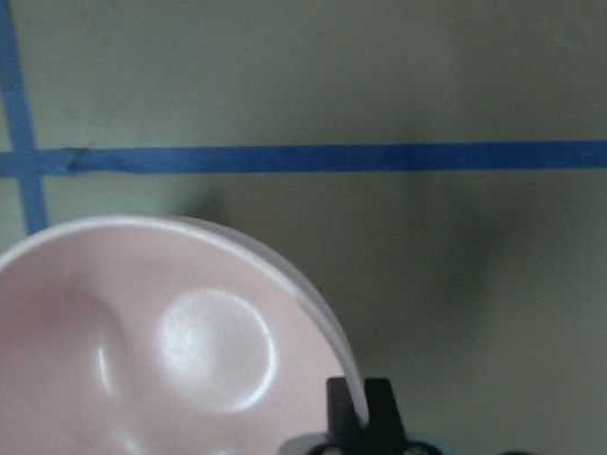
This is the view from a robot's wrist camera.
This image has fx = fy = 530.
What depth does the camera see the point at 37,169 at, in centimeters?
Around 21 cm.
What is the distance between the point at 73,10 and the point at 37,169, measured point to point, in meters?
Around 0.06 m.
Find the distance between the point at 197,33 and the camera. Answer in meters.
Around 0.19 m.
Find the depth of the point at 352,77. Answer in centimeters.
Around 19 cm.
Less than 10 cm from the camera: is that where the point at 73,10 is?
No.
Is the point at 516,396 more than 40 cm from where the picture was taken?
No.
